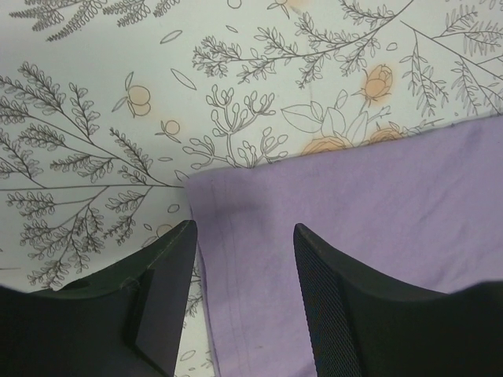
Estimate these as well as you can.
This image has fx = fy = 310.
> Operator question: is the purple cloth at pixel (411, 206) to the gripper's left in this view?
no
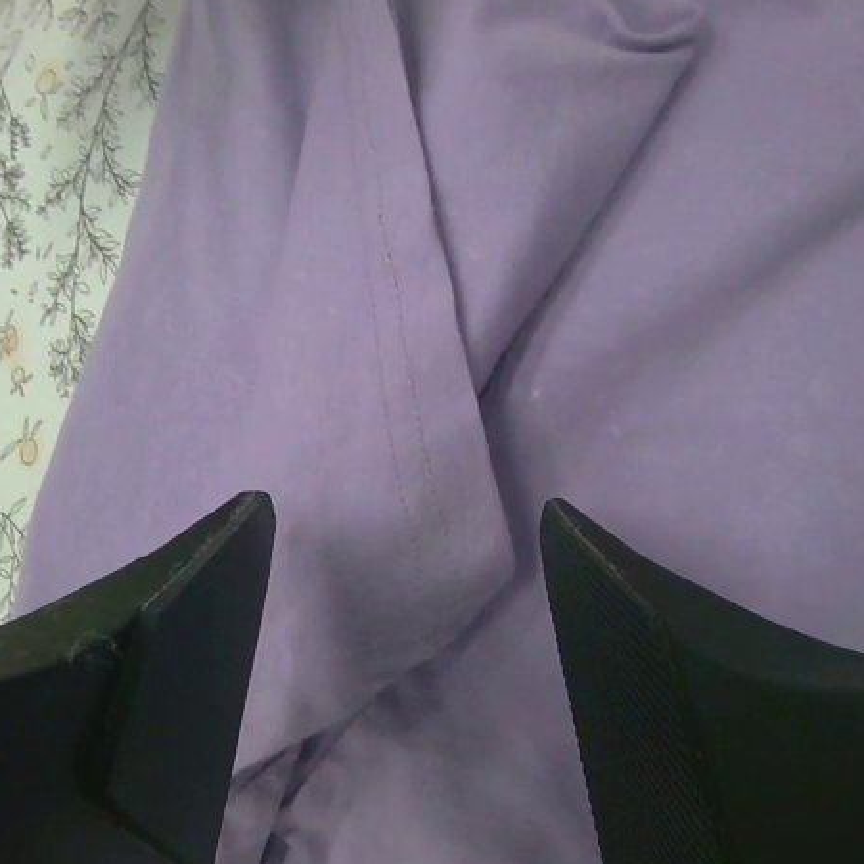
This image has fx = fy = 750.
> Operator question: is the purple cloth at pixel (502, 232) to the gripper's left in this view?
no
